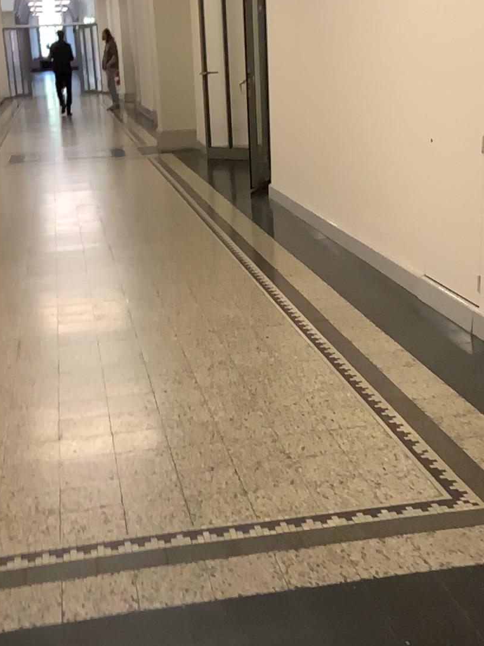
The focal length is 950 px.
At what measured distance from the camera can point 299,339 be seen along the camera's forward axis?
461 cm

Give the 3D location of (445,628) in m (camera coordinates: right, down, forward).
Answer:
(0.50, 0.75, 2.35)

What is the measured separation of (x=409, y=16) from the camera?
492 centimetres

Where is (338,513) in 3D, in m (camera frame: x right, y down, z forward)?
(0.30, 0.59, 2.94)

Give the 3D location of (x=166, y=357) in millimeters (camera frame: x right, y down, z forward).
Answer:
(-357, 165, 4466)

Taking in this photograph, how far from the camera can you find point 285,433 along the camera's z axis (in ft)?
11.7

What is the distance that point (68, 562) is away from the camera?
2.72 metres

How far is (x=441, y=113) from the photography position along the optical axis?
4.71 m

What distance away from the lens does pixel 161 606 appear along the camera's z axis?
8.17 ft

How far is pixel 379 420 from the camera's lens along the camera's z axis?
364cm

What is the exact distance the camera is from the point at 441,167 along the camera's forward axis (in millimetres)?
4777

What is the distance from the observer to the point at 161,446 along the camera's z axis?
3496 mm

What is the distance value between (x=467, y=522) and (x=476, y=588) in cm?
37
